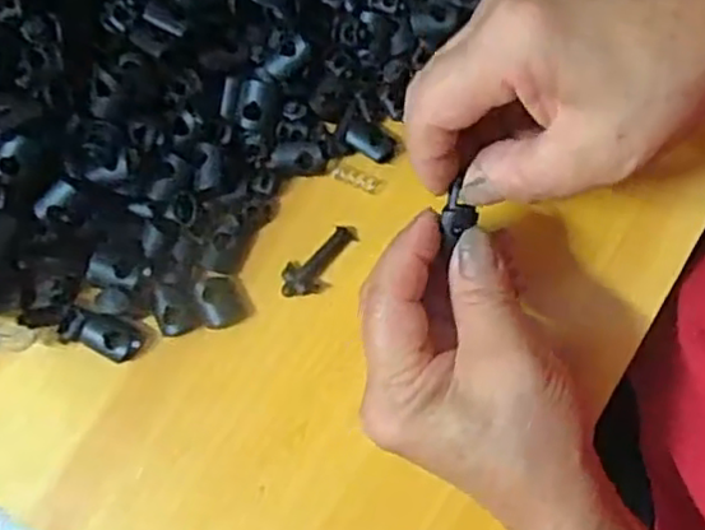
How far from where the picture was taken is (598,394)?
1.002 ft

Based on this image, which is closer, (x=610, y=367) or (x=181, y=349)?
(x=610, y=367)

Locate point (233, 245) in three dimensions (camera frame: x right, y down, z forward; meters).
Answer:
(-0.046, -0.008, 0.341)

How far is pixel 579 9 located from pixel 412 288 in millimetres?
106

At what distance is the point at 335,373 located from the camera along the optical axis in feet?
1.08

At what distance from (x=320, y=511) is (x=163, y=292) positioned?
10.7 cm

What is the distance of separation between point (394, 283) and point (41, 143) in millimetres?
148

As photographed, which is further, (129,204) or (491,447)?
(129,204)

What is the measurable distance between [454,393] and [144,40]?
0.19 metres

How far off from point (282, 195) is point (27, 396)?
12.9 cm

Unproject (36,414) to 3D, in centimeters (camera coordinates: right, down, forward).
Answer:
(-12.2, 6.0, 34.6)

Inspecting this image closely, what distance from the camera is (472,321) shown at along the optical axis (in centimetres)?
26.2

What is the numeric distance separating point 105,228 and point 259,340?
7.4 centimetres

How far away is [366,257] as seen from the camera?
33.7 centimetres

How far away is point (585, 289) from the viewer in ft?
1.06

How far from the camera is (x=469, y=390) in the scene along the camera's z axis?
251 mm

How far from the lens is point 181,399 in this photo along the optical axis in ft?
1.12

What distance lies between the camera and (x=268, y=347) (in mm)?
337

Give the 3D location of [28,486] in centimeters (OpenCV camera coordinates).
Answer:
(-12.2, 8.7, 33.9)

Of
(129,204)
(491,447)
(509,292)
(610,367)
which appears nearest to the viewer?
(491,447)

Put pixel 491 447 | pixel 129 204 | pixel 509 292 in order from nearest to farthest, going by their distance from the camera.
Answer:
1. pixel 491 447
2. pixel 509 292
3. pixel 129 204

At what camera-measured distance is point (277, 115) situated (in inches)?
13.34
